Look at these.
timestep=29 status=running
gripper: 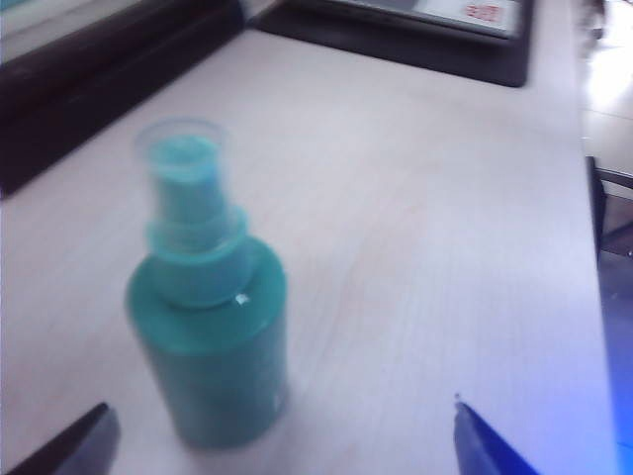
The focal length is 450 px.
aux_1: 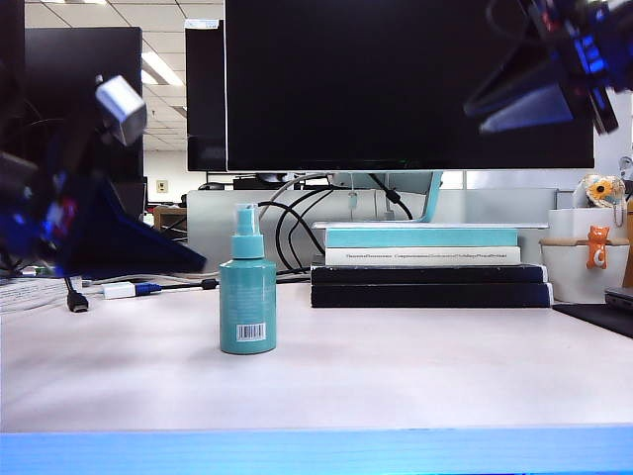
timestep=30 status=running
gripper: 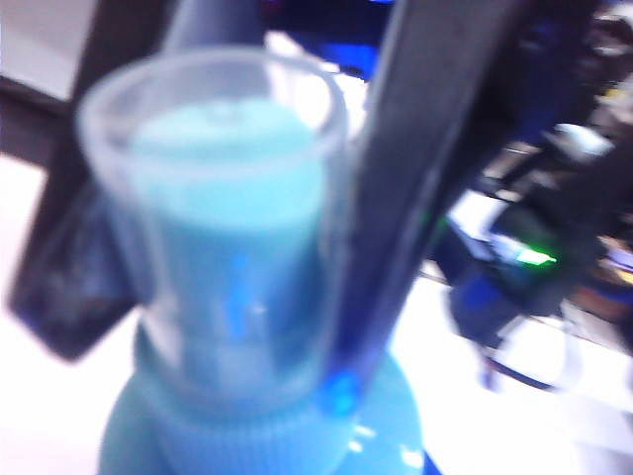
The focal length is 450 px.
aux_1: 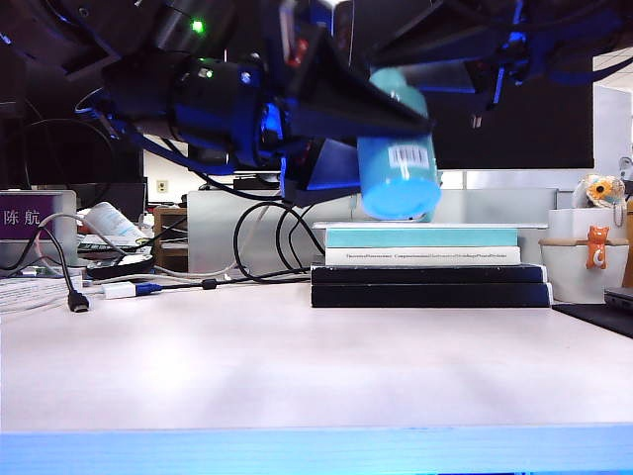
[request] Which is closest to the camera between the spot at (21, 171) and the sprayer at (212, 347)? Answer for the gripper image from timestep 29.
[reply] sprayer at (212, 347)
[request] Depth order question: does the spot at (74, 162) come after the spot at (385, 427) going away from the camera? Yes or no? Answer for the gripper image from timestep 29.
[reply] yes
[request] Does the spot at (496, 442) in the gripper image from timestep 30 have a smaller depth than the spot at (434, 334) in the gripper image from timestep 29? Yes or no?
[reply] no
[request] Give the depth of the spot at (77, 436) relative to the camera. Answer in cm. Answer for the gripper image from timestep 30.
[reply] 20.5
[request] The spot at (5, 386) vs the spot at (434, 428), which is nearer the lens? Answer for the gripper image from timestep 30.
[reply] spot at (5, 386)
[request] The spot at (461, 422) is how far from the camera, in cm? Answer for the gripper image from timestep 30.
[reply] 34.7
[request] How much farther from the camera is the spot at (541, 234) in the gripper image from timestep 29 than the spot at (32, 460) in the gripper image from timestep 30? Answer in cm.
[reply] 6.8
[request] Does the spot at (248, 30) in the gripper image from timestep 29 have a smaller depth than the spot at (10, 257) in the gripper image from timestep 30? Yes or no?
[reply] no
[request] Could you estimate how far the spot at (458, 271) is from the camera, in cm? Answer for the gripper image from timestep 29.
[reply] 23.4
